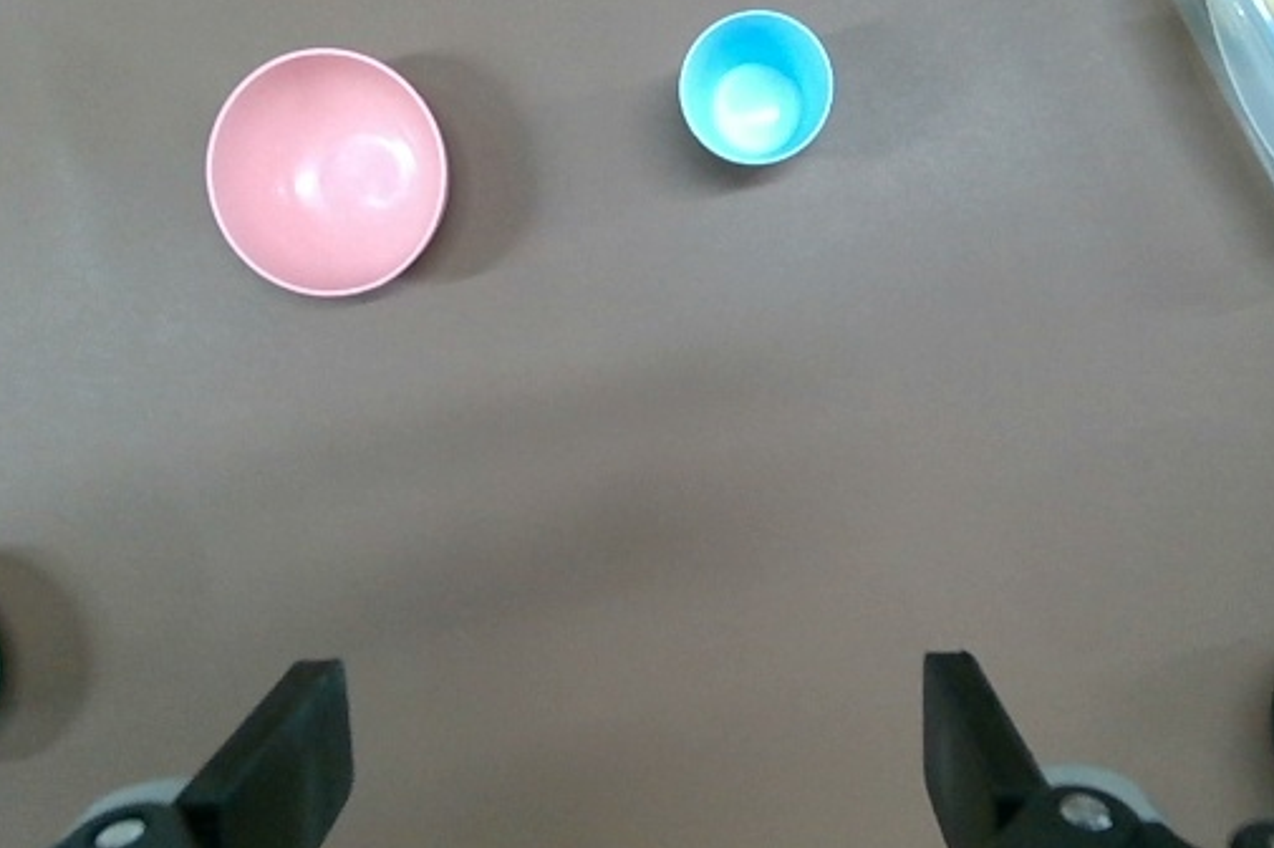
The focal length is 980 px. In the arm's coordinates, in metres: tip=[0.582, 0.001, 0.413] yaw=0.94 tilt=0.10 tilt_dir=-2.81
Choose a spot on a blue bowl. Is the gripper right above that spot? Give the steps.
Blue bowl: pixel (758, 74)
Where the gripper would land: (737, 370)
Gap right in the image ≈ 0.014 m
Gap up in the image ≈ 0.170 m
Image right, in the arm's axes = (cos(yaw), sin(yaw)) = (cos(0.94), sin(0.94)) = (0.590, 0.808)
Image up, in the arm's axes = (-sin(yaw), cos(yaw)) = (-0.808, 0.590)
Move = gap right · image right + gap up · image up = 0.014 · (0.590, 0.808) + 0.170 · (-0.808, 0.590) = (-0.129, 0.112) m
New position = tip + move = (0.582, 0.001) + (-0.129, 0.112) = (0.453, 0.113) m
Distance to move = √((-0.129)² + 0.112²) = 0.171 m
Lined up (within 0.02 m)? 0.171 ≥ 0.02, so no
